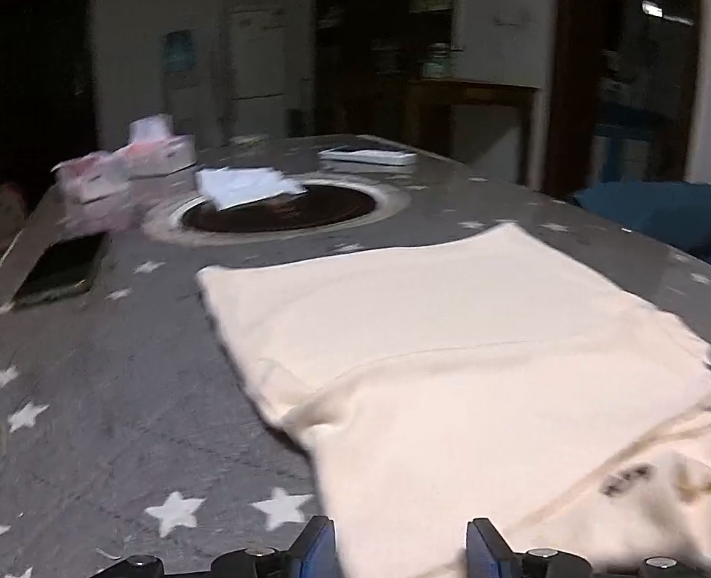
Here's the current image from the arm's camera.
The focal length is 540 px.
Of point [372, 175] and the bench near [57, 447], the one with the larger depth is point [372, 175].
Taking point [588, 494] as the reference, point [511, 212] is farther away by 433mm.
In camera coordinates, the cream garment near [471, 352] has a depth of 271mm.
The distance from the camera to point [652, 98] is 3550mm.
